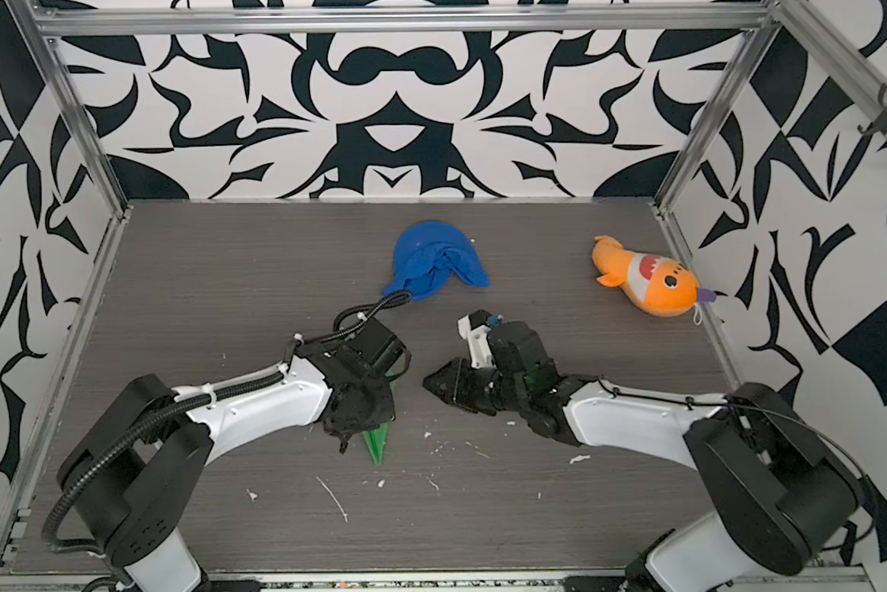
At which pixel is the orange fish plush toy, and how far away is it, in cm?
(661, 285), 99.8 cm
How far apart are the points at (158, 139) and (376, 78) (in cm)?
45.4
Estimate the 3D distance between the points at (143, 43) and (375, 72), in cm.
41.0
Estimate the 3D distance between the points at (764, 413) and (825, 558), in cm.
57.8
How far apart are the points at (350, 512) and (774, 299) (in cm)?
77.4
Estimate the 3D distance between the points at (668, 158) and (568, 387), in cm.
73.5
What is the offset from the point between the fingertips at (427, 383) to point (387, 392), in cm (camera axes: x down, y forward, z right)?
-0.8, -9.7, -6.6
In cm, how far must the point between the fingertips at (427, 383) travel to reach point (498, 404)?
15.2
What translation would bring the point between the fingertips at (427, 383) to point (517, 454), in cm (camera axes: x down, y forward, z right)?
10.5, -1.9, 13.7
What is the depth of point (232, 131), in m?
1.155
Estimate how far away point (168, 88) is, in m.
1.073
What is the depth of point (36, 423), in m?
0.978
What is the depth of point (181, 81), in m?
1.061
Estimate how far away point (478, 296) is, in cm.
108.7
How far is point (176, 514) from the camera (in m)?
0.490
